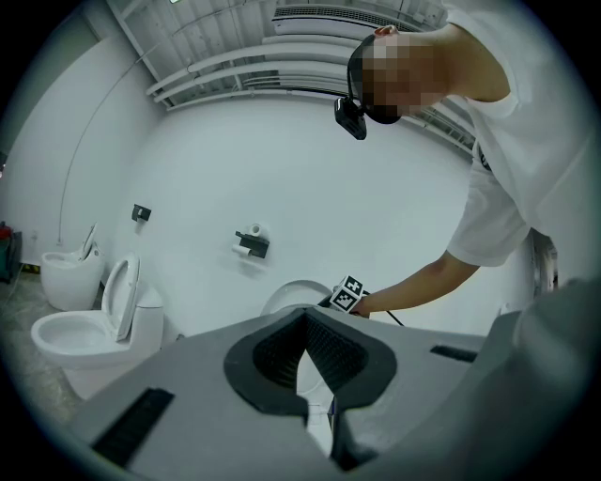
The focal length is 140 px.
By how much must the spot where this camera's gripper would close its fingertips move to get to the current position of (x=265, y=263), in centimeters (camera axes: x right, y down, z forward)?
(-20.6, 8.8, 65.6)

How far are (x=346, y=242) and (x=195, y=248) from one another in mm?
943

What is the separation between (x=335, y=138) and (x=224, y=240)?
3.509 ft

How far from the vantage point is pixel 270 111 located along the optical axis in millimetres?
1036

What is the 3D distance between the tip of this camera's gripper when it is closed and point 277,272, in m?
0.67

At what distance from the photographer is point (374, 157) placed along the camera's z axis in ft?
2.92

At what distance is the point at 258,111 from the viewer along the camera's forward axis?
1047mm

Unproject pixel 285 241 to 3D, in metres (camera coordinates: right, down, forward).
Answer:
(-0.084, 0.022, 0.786)

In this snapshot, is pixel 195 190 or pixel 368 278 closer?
pixel 368 278

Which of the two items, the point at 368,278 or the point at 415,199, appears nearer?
the point at 368,278

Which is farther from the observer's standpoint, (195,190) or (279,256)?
(195,190)

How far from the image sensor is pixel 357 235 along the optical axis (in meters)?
0.78

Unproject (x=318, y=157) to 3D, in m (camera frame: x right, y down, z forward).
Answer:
(0.123, -0.557, 0.896)

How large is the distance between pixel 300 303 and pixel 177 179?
133.8 cm

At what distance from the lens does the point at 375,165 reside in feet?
2.87

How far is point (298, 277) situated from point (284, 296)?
0.20m

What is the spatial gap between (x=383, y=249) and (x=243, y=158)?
112.6 centimetres

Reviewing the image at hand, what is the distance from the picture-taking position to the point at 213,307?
72.1 centimetres

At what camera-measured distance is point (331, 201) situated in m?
0.82

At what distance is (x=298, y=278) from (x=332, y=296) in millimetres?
378

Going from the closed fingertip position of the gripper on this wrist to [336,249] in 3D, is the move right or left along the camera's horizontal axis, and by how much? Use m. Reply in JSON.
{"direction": "right", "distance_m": 0.189}

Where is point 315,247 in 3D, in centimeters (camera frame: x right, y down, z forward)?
(8.3, 5.2, 77.3)

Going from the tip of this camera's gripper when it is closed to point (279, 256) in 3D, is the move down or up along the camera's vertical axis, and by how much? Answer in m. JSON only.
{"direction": "down", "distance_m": 0.051}

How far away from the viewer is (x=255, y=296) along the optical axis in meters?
0.73

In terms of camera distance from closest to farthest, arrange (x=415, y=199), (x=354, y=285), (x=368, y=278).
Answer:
(x=354, y=285) < (x=368, y=278) < (x=415, y=199)

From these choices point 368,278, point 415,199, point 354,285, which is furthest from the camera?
point 415,199

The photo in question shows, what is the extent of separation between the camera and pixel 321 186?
0.85 metres
